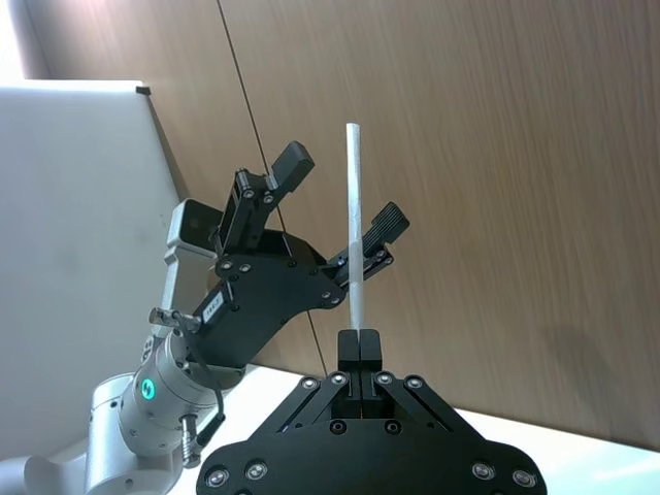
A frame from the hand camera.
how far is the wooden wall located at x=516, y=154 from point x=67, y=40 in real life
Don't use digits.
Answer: One thousand three hundred thirty millimetres
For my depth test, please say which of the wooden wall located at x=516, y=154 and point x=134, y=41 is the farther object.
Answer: Point x=134, y=41
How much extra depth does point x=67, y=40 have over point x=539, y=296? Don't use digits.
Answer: Seven hundred thirty-three millimetres
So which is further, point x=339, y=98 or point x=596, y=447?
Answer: Point x=339, y=98
